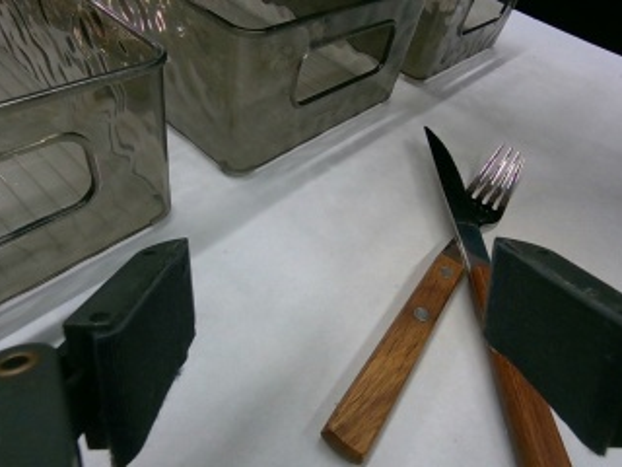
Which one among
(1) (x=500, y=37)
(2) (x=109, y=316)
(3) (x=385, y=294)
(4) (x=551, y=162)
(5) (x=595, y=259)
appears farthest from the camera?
(1) (x=500, y=37)

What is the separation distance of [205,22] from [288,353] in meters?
0.14

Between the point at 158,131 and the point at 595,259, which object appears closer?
the point at 158,131

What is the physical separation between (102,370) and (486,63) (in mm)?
408

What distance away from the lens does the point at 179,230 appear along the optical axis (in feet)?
0.63

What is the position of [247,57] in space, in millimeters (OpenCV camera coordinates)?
(-26, -71, 170)

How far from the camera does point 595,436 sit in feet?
0.24

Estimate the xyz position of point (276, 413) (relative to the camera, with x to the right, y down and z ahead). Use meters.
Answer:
(-0.012, 0.063, 0.146)

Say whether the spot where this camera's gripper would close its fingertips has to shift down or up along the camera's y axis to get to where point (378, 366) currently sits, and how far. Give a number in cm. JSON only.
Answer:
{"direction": "down", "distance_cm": 4.1}

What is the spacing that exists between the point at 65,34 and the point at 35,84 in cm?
6.6

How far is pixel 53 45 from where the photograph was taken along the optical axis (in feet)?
0.66

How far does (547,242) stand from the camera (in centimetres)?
23.2

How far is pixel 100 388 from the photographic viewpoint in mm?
64

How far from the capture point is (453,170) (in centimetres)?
24.0

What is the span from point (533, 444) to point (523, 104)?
0.918 feet

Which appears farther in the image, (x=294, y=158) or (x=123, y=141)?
(x=294, y=158)

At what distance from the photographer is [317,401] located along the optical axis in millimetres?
151

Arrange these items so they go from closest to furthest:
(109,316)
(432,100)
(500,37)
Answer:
(109,316), (432,100), (500,37)

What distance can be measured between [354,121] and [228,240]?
13.0cm

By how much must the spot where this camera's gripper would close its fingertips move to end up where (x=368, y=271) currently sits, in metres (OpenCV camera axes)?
(0.018, 0.010, 0.082)

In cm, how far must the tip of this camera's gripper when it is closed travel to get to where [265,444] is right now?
7.1

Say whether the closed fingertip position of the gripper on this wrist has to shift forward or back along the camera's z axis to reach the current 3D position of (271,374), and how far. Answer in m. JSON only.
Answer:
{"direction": "forward", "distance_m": 0.041}

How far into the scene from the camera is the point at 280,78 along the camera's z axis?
192mm

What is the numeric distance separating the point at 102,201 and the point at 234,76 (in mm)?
74

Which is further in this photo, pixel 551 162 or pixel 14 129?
pixel 551 162

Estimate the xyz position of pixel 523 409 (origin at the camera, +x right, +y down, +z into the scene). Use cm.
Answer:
(7.7, 6.3, 15.2)

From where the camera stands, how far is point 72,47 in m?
0.19
